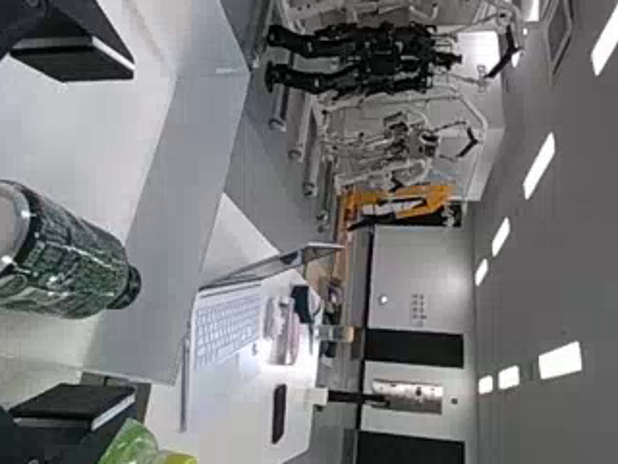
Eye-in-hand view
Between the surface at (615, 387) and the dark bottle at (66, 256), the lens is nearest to the dark bottle at (66, 256).
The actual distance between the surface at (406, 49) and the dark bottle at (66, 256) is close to 2.8 meters.
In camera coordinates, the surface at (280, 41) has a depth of 2.7 meters.
